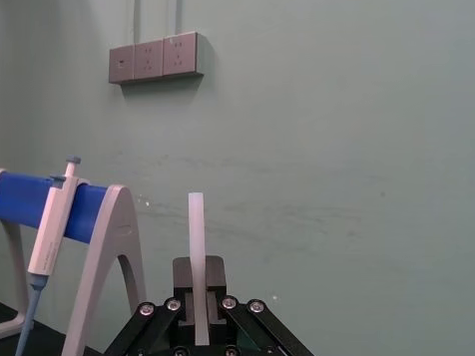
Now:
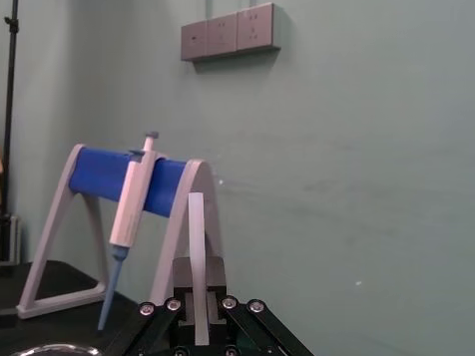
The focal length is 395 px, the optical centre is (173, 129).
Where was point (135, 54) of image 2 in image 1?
[63, 74]
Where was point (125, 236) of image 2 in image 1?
[44, 264]
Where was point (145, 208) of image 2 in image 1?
[65, 235]
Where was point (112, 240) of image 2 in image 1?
[30, 269]
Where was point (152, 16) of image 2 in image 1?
[80, 38]
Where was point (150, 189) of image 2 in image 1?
[71, 216]
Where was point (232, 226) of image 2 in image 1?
[158, 248]
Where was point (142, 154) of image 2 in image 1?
[63, 179]
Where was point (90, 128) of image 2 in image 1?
[14, 149]
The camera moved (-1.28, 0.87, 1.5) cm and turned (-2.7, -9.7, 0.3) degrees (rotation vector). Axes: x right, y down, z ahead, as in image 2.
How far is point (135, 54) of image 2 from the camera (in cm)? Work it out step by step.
In image 1: (63, 74)
Lens distortion: small
Corrected for the turn = (63, 74) rotated by (2.7, 9.7, -0.3) degrees = (132, 57)
Disparity in x = 132 − 135 = -3 px, too small to triangulate
Depth ≈ 116.5 cm
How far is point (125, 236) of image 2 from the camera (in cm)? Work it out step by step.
In image 1: (44, 264)
Lens distortion: small
Corrected for the turn = (44, 264) rotated by (2.7, 9.7, -0.3) degrees = (117, 239)
Disparity in x = 117 − 125 = -8 px, too small to triangulate
Depth ≈ 46.5 cm
